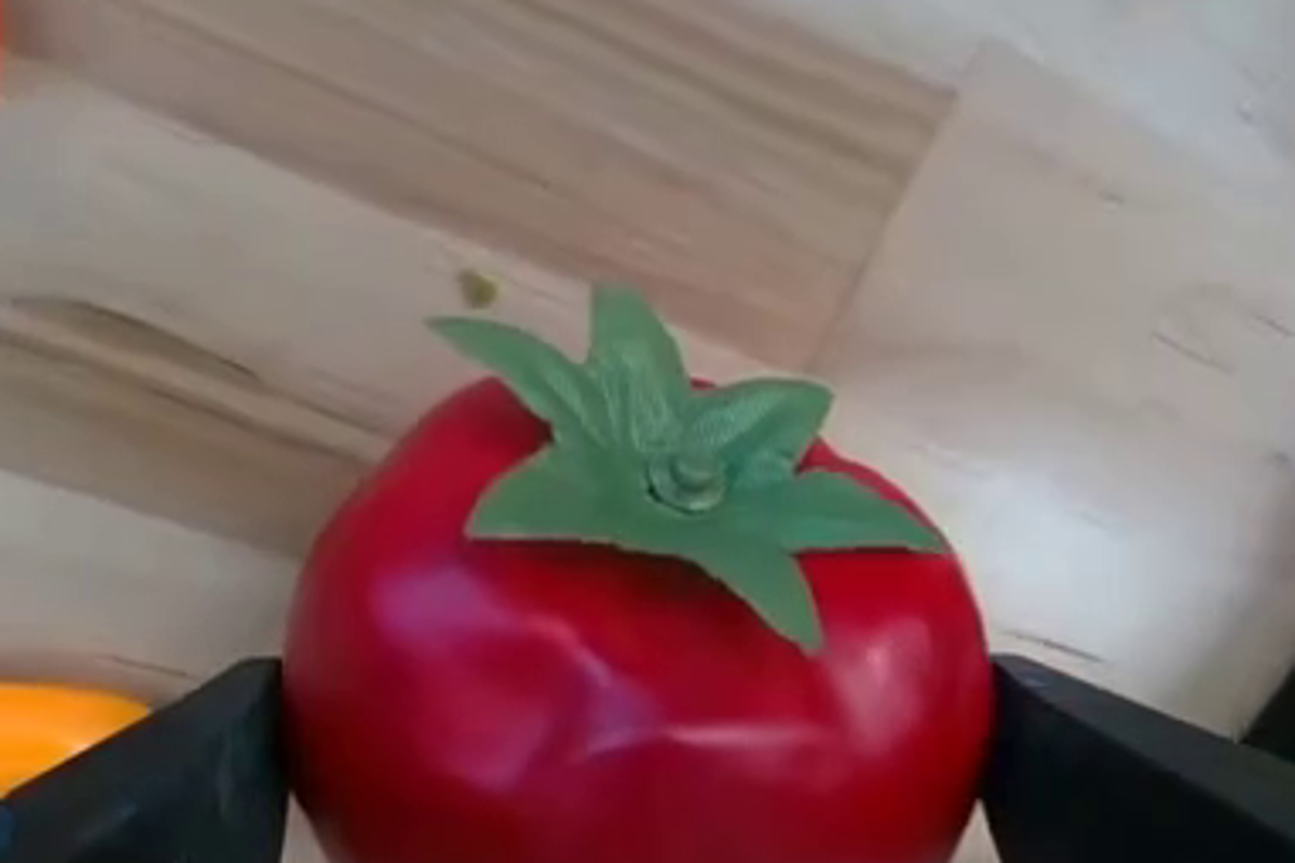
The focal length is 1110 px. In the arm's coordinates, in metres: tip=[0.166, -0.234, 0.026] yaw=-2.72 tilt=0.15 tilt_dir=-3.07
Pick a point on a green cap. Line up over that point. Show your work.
Green cap: at (664, 463)
Going straight down, the gripper lands at: (652, 702)
Gap right in the image ≈ 0.000 m
Gap up in the image ≈ 0.026 m
Image right, in the arm's axes = (cos(yaw), sin(yaw)) = (cos(-2.72), sin(-2.72)) = (-0.912, -0.409)
Image up, in the arm's axes = (-sin(yaw), cos(yaw)) = (0.409, -0.912)
Move = gap right * image right + gap up * image up = 0.000 * (-0.912, -0.409) + 0.026 * (0.409, -0.912) = (0.011, -0.024) m
New position = tip + move = (0.166, -0.234) + (0.011, -0.024) = (0.177, -0.258) m
Length of the move = sqrt(0.011^2 + (-0.024)^2) = 0.026 m
Lined up before the move (within 0.02 m)? 0.026 >= 0.02, so no
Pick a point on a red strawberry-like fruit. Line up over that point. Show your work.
Red strawberry-like fruit: at (637, 755)
Going straight down, the gripper lands at: (652, 702)
Gap right in the image ≈ -0.007 m
Gap up in the image ≈ 0.010 m (measured parallel to the ground, though from here the point appears below the landing spot)
Image right, in the arm's axes = (cos(yaw), sin(yaw)) = (cos(-2.72), sin(-2.72)) = (-0.912, -0.409)
Image up, in the arm's axes = (-sin(yaw), cos(yaw)) = (0.409, -0.912)
Move = gap right * image right + gap up * image up = -0.007 * (-0.912, -0.409) + 0.010 * (0.409, -0.912) = (0.010, -0.006) m
New position = tip + move = (0.166, -0.234) + (0.010, -0.006) = (0.176, -0.240) m
Length of the move = sqrt(0.010^2 + (-0.006)^2) = 0.012 m
Lined up before the move (within 0.02 m)? 0.012 < 0.02, so yes
